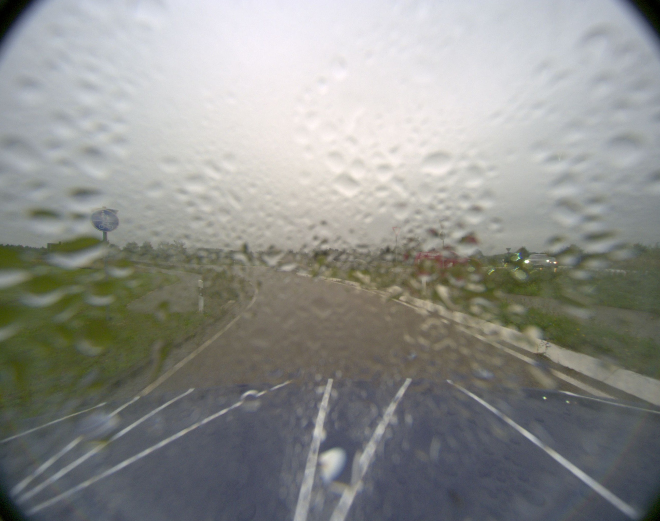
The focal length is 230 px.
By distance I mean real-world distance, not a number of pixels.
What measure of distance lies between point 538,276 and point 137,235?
15347 millimetres

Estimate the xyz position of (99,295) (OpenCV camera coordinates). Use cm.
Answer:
(-1098, 152, 1098)

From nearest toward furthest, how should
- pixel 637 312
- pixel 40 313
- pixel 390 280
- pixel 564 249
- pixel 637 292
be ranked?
pixel 637 312, pixel 637 292, pixel 40 313, pixel 390 280, pixel 564 249

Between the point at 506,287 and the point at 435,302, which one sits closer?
the point at 435,302

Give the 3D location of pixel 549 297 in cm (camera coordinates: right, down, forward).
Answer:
(712, 112, 756)

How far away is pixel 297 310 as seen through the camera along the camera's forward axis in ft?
26.3

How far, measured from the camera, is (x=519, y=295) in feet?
26.6

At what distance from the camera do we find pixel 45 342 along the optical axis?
5.13 metres

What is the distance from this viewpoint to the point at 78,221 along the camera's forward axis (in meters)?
5.99

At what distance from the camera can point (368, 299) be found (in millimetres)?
9419

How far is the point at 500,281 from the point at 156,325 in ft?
38.1

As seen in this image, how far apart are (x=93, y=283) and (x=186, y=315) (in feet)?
40.7

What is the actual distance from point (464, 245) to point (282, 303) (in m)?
20.9

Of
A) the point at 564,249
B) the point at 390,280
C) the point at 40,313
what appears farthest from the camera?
the point at 564,249

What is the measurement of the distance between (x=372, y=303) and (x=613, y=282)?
26.0 feet

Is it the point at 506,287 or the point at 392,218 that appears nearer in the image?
the point at 506,287

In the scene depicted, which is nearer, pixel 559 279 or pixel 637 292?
pixel 637 292

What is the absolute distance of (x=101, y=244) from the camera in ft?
192

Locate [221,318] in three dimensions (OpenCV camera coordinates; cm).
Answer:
(-335, 168, 708)

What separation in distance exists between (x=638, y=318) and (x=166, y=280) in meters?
24.7

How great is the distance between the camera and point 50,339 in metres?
5.37

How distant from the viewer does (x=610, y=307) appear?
6.01m

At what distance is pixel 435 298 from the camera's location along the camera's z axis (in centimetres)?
764
